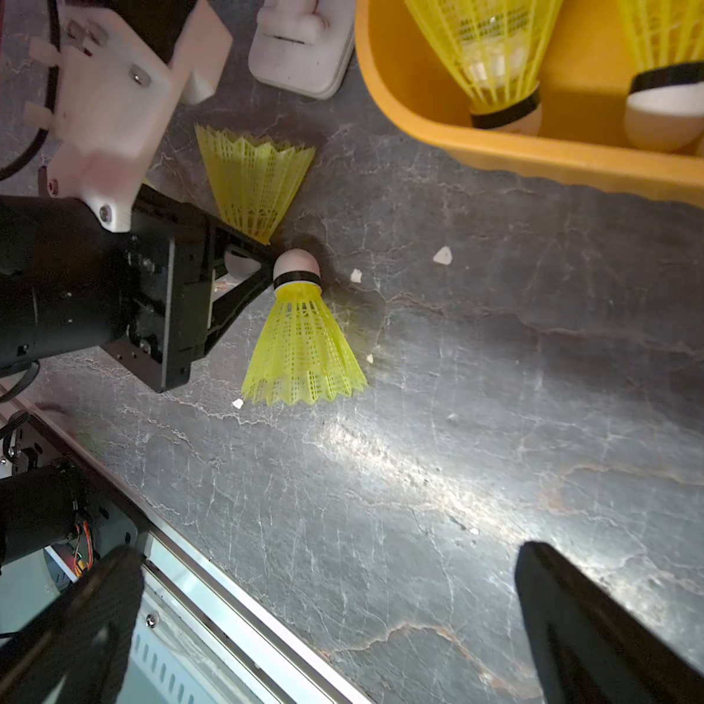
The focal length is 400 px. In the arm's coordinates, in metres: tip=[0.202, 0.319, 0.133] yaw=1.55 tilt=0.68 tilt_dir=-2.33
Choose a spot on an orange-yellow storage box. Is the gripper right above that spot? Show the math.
Orange-yellow storage box: at (564, 165)
Where the gripper would land: (454, 447)
Gap right in the picture ~ 0.047 m
Gap up in the picture ~ 0.100 m
Picture right, in the arm's axes = (cos(yaw), sin(yaw)) = (cos(1.55), sin(1.55)) = (0.021, 1.000)
Picture up, in the arm's axes = (-sin(yaw), cos(yaw)) = (-1.000, 0.021)
Move = gap right * picture right + gap up * picture up = 0.047 * (0.021, 1.000) + 0.100 * (-1.000, 0.021) = (-0.099, 0.049) m
New position = tip + move = (0.202, 0.319) + (-0.099, 0.049) = (0.103, 0.368) m
Distance to move = sqrt((-0.099)**2 + 0.049**2) = 0.110 m
Lined up (within 0.02 m)? 0.110 >= 0.02, so no
